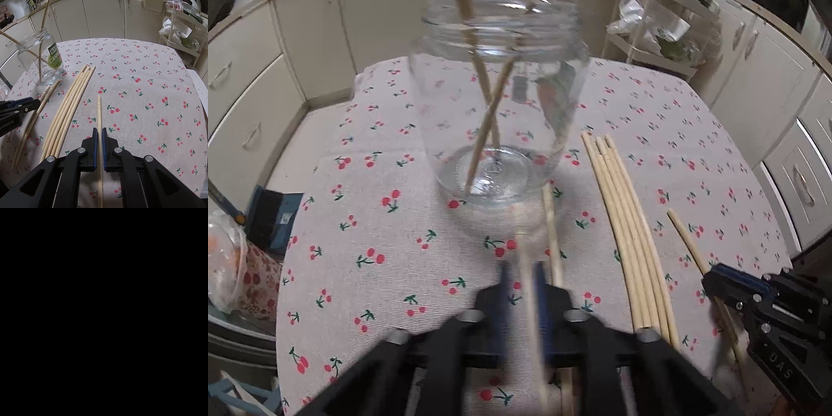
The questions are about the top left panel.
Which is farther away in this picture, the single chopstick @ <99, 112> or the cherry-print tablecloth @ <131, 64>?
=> The cherry-print tablecloth.
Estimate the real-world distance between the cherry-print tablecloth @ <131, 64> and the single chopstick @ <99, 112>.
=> About 5.4 inches.
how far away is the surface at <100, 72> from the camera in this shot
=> About 7.7 inches.
